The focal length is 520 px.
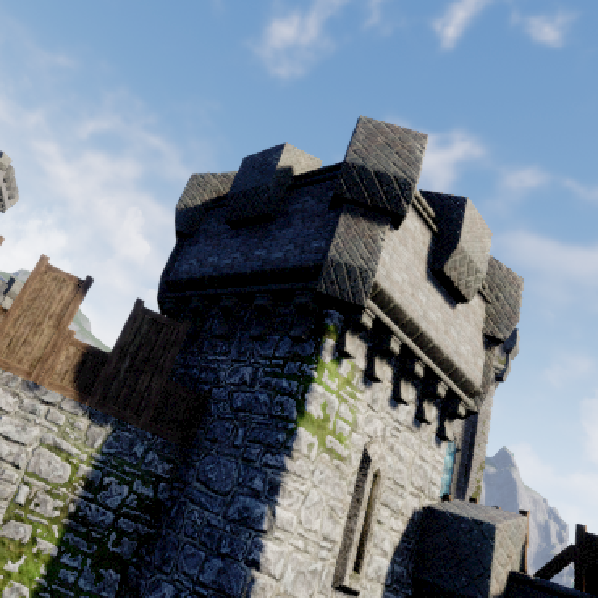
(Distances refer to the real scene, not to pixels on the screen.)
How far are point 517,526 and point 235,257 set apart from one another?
743 centimetres

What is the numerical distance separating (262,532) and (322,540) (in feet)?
4.16

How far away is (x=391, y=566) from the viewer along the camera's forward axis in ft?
33.3

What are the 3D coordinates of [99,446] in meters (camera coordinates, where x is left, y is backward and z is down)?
(3.56, -9.00, 2.59)

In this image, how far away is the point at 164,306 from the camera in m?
12.0

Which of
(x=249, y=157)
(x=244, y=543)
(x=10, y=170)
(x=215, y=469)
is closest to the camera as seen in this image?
(x=244, y=543)

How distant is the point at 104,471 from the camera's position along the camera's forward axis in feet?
29.3

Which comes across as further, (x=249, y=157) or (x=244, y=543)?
(x=249, y=157)

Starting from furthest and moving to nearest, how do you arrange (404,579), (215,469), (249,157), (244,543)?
(249,157)
(404,579)
(215,469)
(244,543)

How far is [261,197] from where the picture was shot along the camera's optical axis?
10849 mm

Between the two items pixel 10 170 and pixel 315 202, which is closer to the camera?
pixel 315 202

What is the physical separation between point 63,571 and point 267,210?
24.2ft

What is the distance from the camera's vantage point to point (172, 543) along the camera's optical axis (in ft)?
28.4

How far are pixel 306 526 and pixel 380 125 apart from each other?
7.13m

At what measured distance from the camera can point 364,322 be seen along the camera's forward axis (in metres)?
9.23

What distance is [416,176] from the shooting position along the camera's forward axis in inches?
376

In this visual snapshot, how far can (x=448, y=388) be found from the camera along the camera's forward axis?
11516 millimetres

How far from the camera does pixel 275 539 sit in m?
7.84

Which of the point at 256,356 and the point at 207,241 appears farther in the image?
the point at 207,241

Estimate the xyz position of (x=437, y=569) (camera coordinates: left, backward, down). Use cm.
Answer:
(-239, -1016, 479)

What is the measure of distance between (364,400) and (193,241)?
222 inches

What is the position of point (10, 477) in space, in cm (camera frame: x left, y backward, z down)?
(483, -833, 296)

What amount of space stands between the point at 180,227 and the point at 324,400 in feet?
20.0
